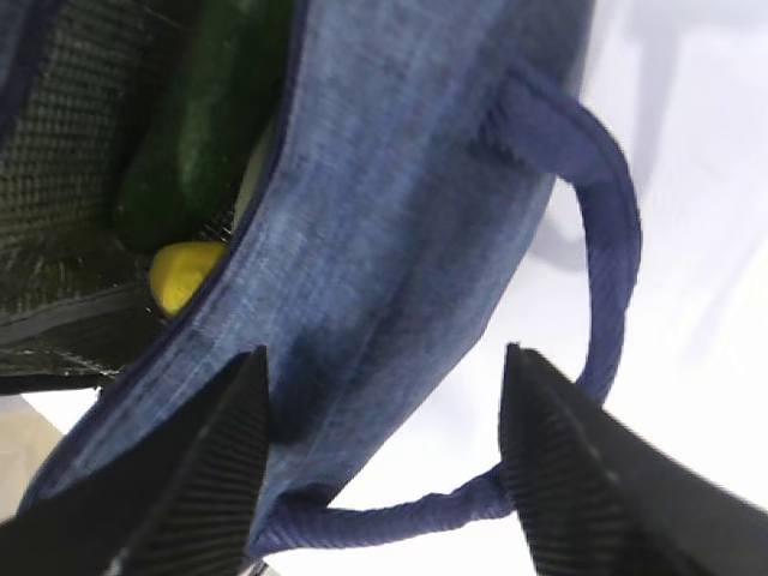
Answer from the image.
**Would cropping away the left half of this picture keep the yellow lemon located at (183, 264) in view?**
no

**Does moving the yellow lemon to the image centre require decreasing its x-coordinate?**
no

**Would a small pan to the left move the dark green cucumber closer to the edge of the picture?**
no

